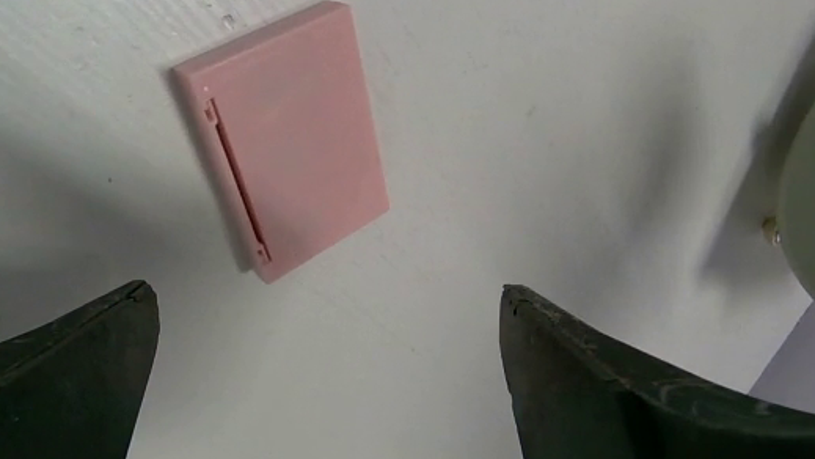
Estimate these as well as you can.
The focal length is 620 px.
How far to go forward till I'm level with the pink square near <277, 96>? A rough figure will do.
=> Roughly 6 centimeters.
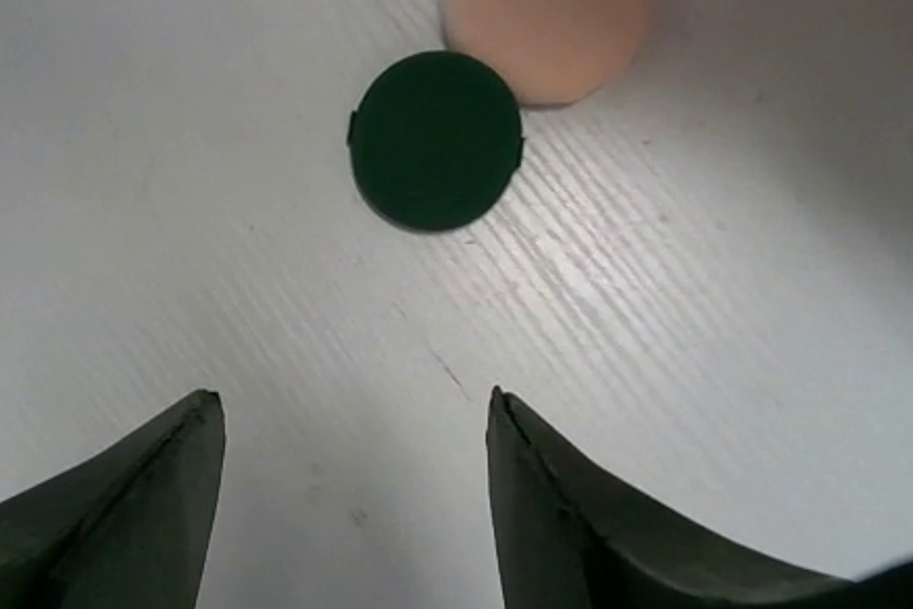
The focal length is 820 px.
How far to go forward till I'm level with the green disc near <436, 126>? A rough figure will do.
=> Roughly 12 centimeters.
